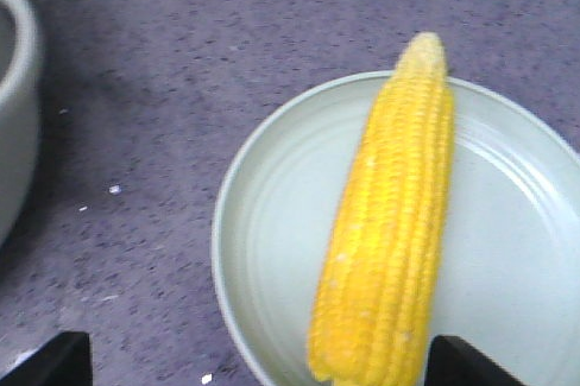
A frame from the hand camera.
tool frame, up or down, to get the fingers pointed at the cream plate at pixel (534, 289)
down
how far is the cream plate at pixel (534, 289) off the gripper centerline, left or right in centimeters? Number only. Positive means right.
13.5
